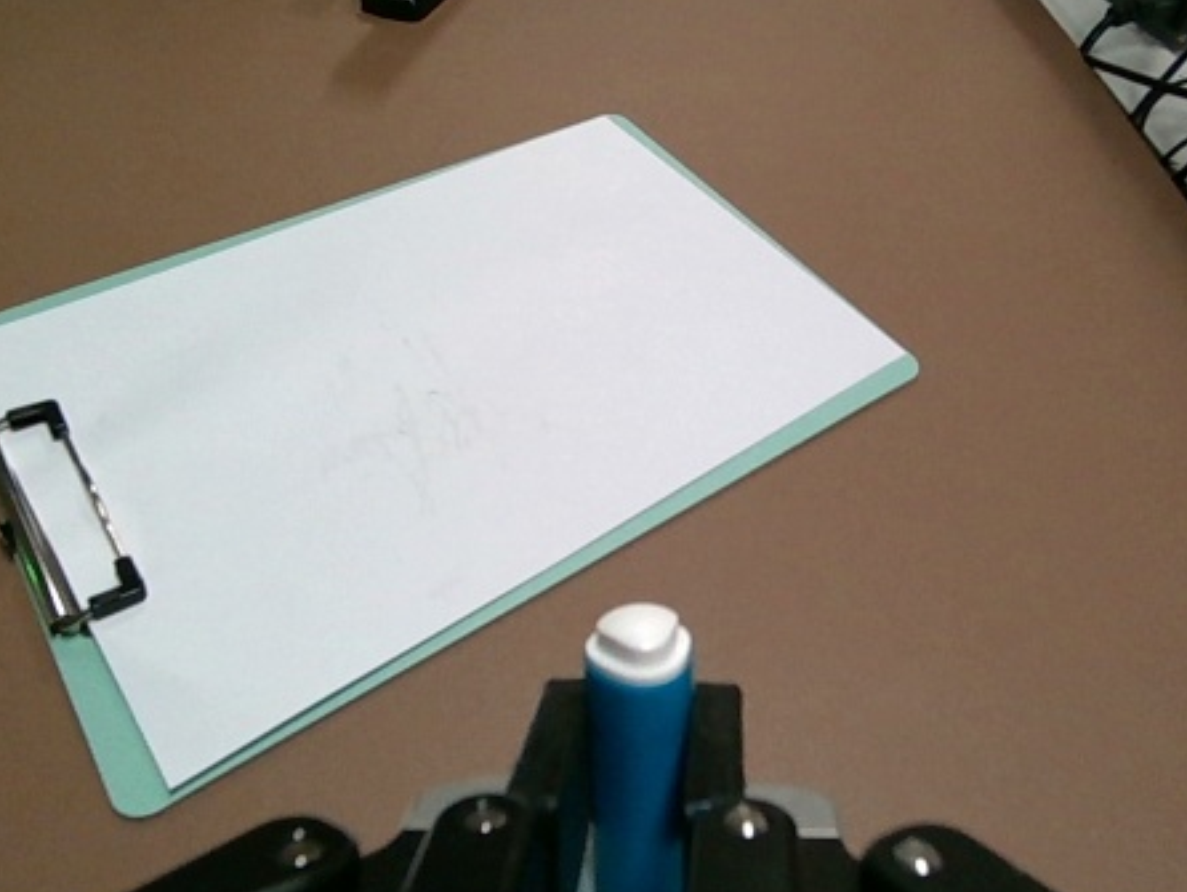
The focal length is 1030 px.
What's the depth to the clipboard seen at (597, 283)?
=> about 436 millimetres
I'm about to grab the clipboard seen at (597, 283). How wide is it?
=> about 297 millimetres
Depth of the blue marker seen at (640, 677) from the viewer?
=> about 141 millimetres
